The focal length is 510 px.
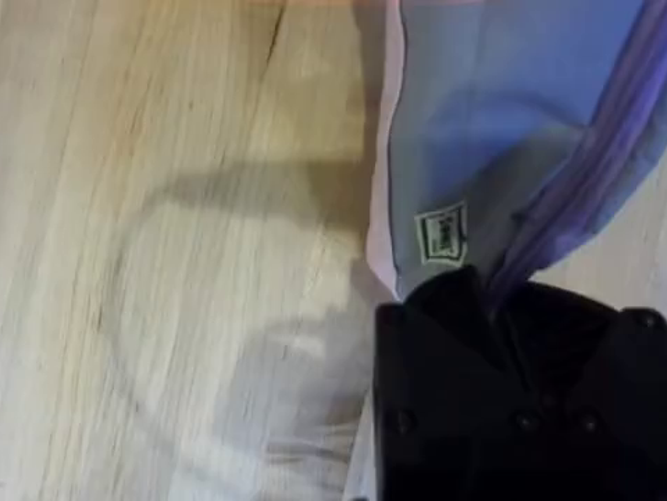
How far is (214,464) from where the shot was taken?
27.4 cm

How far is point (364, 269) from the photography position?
0.271 metres

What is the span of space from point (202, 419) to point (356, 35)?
220mm

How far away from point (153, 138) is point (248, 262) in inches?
3.20

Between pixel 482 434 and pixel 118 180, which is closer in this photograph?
pixel 482 434

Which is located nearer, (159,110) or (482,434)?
(482,434)

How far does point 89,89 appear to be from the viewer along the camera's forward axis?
27.4cm

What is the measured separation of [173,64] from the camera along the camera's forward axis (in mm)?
272

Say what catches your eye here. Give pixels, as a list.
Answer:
- zipper (620, 127)
- small label (439, 235)

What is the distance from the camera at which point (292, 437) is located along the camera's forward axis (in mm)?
273

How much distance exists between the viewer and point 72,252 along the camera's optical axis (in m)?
0.275

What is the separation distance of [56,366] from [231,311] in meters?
0.096

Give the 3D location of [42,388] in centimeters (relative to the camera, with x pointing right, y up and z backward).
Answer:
(-15.2, -7.3, -27.6)

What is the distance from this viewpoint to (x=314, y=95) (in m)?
0.271

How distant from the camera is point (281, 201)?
0.272 metres

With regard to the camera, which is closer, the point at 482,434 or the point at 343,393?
the point at 482,434

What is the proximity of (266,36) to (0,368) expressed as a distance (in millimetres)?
222

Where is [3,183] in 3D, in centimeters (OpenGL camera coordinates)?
(-17.1, 3.5, -27.5)
